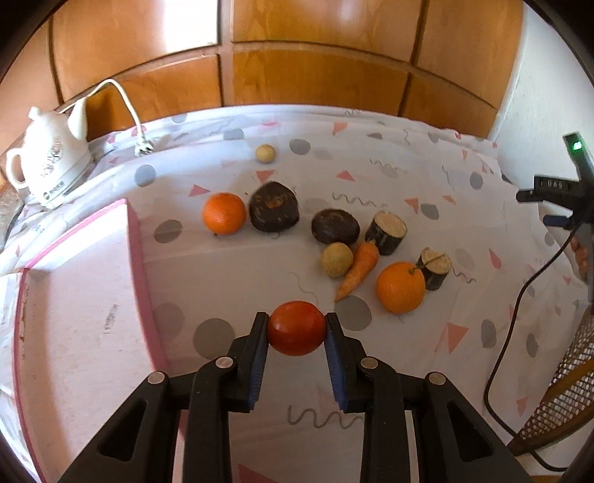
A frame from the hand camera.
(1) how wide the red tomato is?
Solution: 1.1 inches
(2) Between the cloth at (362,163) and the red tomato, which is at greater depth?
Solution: That's the cloth.
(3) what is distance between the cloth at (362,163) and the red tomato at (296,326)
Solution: approx 11.1 inches
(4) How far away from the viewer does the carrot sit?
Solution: About 7.2 inches.
